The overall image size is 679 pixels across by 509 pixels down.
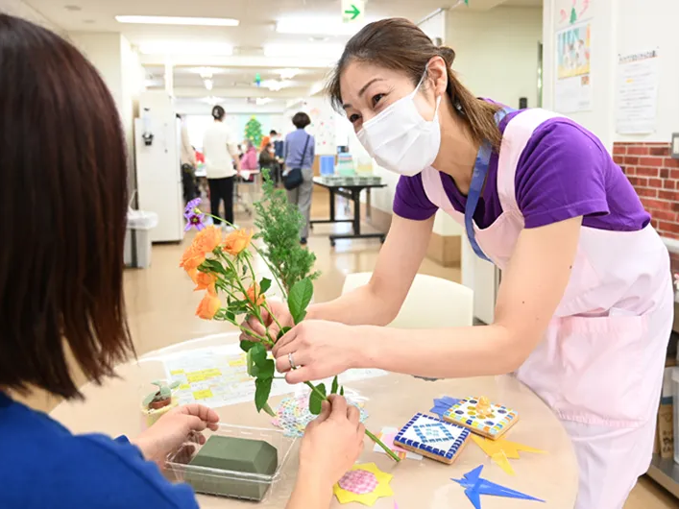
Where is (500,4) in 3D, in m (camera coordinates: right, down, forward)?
(1.56, -2.43, 6.02)

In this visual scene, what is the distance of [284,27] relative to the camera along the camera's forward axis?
7.56m

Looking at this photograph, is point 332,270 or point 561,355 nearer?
point 561,355

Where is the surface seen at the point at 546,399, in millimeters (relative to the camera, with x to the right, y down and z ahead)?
(490, 341, 1464)

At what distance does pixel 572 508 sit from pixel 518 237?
0.51 meters

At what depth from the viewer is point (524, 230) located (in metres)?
1.17

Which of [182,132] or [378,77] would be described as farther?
[182,132]

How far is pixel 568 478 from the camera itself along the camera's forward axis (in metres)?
1.12

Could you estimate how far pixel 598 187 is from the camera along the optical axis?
1.15 m

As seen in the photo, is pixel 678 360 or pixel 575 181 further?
pixel 678 360

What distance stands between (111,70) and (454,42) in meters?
4.30

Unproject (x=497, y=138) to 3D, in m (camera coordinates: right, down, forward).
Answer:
(0.33, -0.24, 1.29)

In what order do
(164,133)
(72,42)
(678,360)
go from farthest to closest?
(164,133), (678,360), (72,42)

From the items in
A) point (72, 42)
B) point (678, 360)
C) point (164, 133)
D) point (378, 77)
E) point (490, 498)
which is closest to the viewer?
point (72, 42)

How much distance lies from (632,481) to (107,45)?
7.91 m

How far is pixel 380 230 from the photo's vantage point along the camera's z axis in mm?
9004

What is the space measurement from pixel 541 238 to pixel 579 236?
137mm

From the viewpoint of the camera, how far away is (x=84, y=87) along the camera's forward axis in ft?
1.93

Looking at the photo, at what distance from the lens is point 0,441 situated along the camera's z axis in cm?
53

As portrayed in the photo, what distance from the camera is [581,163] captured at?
1.14m

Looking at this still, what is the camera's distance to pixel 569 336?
4.58 feet

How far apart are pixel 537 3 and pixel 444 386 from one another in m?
5.56

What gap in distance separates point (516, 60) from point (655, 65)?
3470 mm
